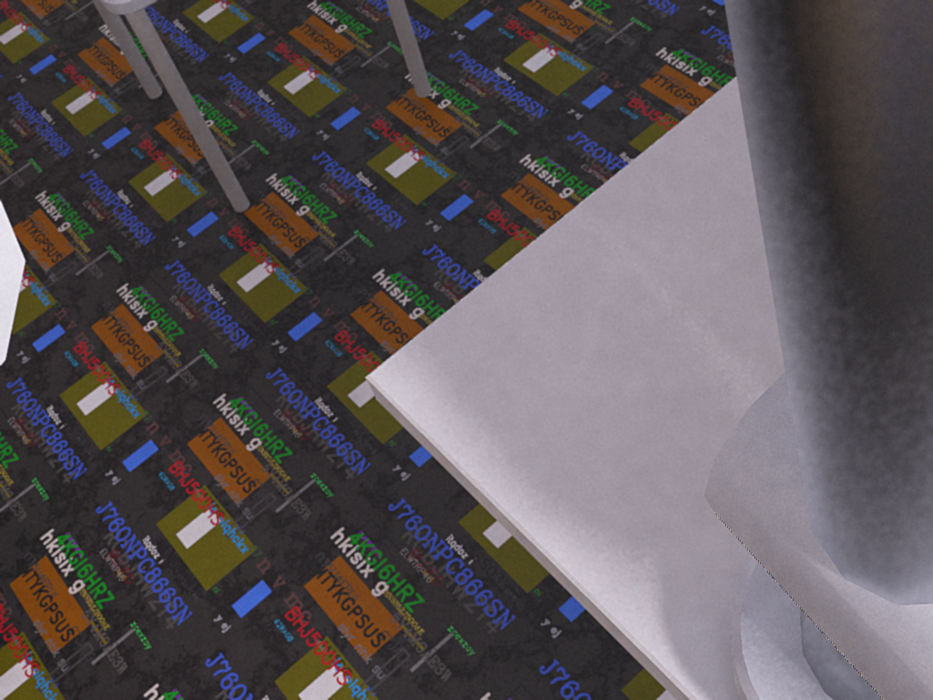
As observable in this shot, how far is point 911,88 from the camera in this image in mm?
149

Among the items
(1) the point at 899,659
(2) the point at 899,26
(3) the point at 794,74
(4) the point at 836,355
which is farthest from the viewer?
(1) the point at 899,659

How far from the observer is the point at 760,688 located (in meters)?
0.468

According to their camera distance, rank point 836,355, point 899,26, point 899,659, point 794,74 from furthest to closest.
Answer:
point 899,659, point 836,355, point 794,74, point 899,26

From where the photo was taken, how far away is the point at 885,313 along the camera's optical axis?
0.661ft

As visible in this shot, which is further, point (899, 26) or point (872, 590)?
point (872, 590)

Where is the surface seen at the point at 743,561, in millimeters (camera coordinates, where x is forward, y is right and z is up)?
(535, 129, -99)

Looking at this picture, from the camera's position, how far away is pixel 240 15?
2265mm

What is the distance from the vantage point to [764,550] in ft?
1.263

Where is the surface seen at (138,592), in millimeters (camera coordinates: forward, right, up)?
(1602, -456, -338)

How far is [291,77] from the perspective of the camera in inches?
84.04

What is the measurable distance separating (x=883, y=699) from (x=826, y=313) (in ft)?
0.689

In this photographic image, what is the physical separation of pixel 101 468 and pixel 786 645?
1.430 meters

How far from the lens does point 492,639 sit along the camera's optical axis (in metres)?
1.462

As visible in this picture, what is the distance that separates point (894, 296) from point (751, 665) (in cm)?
31.5

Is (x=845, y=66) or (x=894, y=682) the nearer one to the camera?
(x=845, y=66)

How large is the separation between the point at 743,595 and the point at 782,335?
26.5cm

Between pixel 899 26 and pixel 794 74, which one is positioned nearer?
pixel 899 26

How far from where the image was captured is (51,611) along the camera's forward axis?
161.4cm

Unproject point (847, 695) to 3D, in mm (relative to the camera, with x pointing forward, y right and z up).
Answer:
(444, 147, -133)

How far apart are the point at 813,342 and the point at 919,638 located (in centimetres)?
14.9

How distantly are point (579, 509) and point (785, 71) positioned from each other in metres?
0.420

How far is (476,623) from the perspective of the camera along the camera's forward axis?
1.478 meters
